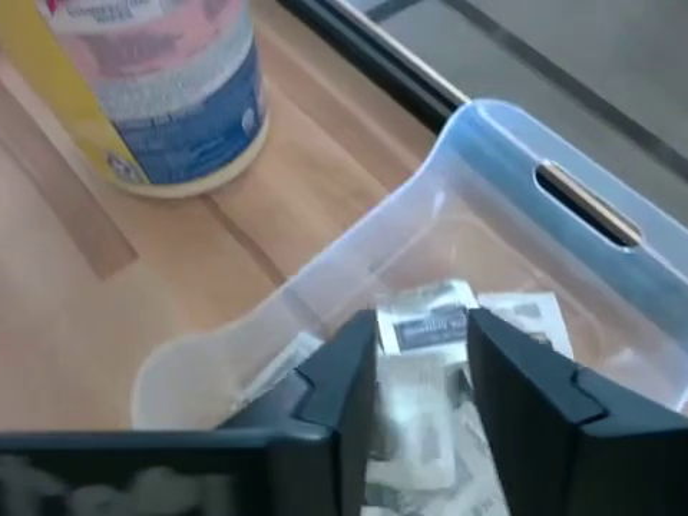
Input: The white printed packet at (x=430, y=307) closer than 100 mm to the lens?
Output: No.
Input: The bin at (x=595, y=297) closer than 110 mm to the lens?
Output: No.
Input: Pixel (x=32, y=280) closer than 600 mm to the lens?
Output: Yes.
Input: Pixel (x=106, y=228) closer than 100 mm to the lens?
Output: No.
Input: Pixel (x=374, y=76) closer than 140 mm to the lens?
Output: No.
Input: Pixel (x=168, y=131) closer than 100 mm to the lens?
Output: No.
